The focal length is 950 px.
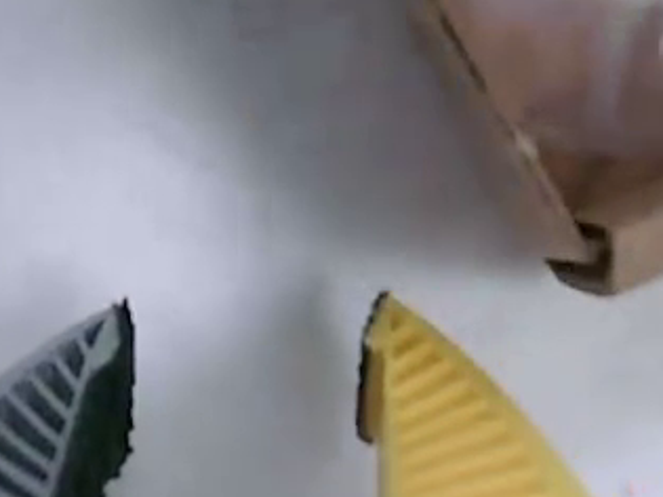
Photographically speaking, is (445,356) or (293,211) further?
(293,211)

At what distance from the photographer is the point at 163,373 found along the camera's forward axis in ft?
0.505

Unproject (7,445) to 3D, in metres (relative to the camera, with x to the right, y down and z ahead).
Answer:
(-0.035, 0.021, 0.099)

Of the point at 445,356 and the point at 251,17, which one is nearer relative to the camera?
the point at 445,356

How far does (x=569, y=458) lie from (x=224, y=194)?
0.065 m

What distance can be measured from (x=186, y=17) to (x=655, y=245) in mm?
92

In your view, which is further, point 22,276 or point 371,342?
point 22,276

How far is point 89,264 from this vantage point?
157 millimetres

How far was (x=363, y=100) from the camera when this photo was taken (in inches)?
6.06

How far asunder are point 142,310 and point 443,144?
56 mm

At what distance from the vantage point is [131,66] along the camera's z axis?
0.159 metres

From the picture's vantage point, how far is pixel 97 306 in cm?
15.6

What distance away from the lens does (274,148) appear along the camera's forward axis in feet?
0.508

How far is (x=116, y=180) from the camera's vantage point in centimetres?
15.7

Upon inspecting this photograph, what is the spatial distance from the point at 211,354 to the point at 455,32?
7.5 cm

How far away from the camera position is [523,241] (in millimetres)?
150

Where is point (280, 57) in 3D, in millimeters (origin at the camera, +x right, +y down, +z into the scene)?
(-8, -32, 156)

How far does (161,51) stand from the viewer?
0.158 m

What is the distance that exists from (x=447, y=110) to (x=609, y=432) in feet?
0.174

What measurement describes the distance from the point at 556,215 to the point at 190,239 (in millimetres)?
75

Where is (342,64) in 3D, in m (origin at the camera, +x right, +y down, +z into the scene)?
(0.002, -0.030, 0.155)
